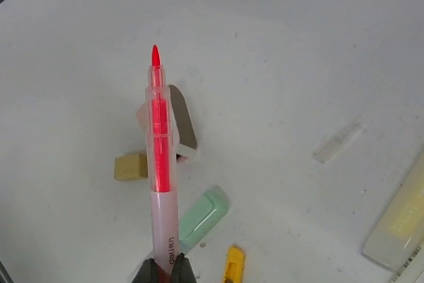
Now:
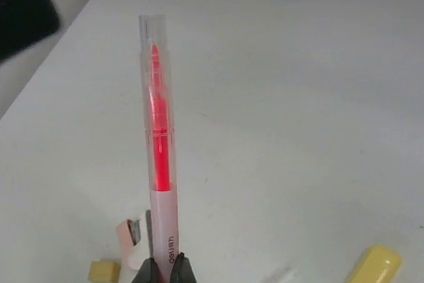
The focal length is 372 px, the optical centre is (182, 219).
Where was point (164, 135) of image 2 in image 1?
moved
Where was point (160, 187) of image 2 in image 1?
moved
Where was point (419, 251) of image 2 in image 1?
out of view
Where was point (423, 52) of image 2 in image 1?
out of view
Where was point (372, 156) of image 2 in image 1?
out of view
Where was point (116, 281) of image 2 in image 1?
[145, 175]
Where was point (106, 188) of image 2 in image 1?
[118, 72]
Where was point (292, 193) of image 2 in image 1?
[354, 25]
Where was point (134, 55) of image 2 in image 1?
out of view
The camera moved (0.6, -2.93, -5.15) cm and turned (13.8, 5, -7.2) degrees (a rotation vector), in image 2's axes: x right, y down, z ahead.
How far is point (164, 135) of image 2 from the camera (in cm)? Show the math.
Same point in image 1: it moved, so can't triangulate
Depth by eye ≈ 12.3 cm
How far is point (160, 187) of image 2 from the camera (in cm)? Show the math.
Same point in image 1: it moved, so can't triangulate
Depth by eye ≈ 12.9 cm
